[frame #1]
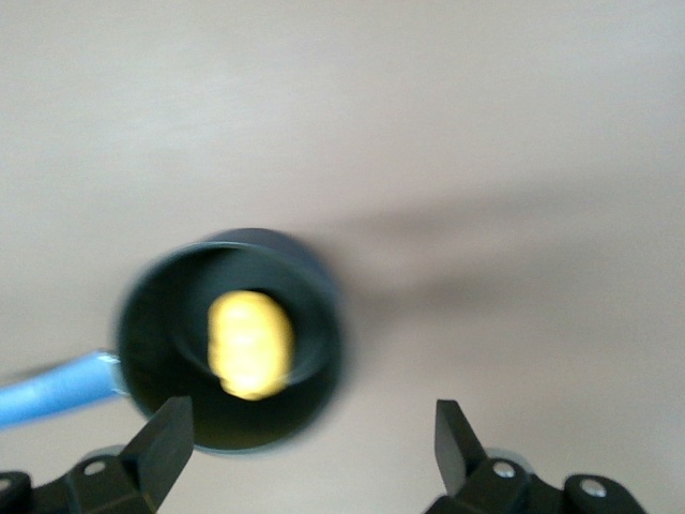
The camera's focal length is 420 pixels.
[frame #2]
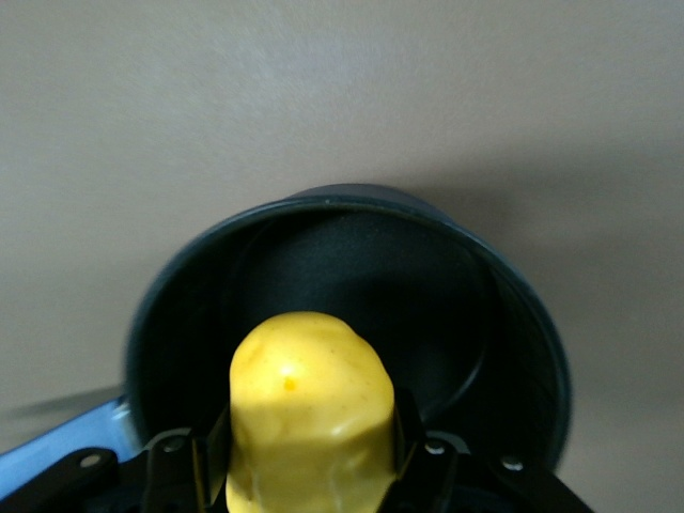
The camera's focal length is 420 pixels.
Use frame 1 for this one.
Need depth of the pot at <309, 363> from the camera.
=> 369 mm
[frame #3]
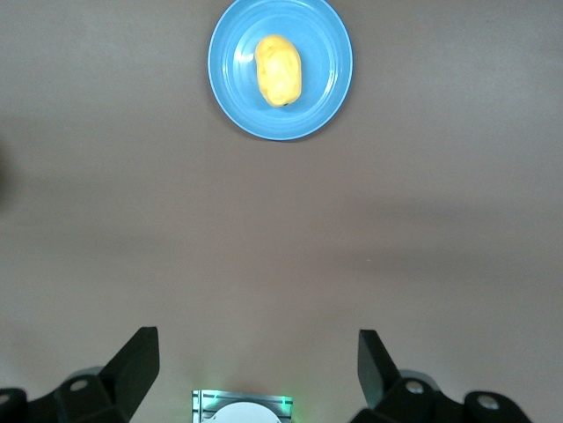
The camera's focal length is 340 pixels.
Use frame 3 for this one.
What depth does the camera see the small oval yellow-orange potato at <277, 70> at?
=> 441 mm
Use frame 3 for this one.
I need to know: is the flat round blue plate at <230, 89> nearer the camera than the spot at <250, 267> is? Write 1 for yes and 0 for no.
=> 1
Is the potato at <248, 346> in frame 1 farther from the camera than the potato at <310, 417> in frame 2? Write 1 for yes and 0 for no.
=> 1
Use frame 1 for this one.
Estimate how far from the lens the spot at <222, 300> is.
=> 361 mm
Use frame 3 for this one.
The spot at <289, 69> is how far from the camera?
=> 444 mm
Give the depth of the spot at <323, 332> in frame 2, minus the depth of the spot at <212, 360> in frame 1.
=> -221 mm
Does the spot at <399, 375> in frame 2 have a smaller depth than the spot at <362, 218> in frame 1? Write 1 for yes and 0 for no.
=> 1
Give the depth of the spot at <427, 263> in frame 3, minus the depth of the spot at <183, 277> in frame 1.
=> 213 mm
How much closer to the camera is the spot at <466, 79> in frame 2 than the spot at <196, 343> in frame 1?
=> 164 mm
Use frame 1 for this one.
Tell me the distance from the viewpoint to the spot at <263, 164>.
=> 353 mm
